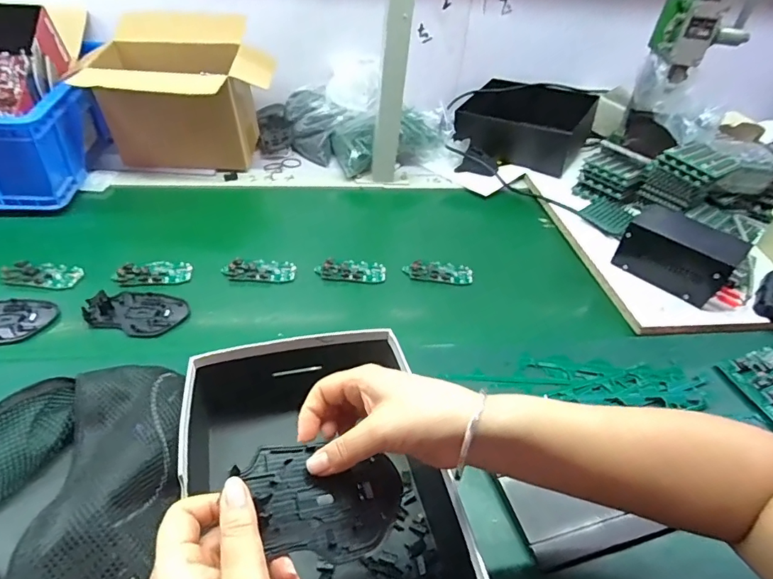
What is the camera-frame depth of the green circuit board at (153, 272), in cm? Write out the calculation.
Opposite edges: (113, 275), (193, 272)
Actual size across the view ≈ 10.7 cm
Size in the image = √((193 - 113)² + (275 - 272)²) = 80 px
Focal length ≈ 470 px
Distance = focal length · actual size / size in the image = 470 · 10.7 / 80 = 62.9 cm
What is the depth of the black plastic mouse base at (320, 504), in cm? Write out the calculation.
Opposite edges: (236, 475), (400, 475)
Actual size across the view ≈ 10.7 cm
Size in the image = 400 - 236 = 164 px
Distance = focal length · actual size / size in the image = 470 · 10.7 / 164 = 30.7 cm
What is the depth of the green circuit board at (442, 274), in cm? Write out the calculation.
Opposite edges: (403, 268), (473, 277)
Actual size across the view ≈ 10.2 cm
Size in the image = √((473 - 403)² + (277 - 268)²) = 71 px
Distance = focal length · actual size / size in the image = 470 · 10.2 / 71 = 67.5 cm
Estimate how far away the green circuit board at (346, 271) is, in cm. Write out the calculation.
Opposite edges: (315, 269), (386, 275)
Actual size across the view ≈ 10.0 cm
Size in the image = √((386 - 315)² + (275 - 269)²) = 71 px
Distance = focal length · actual size / size in the image = 470 · 10.0 / 71 = 66.2 cm
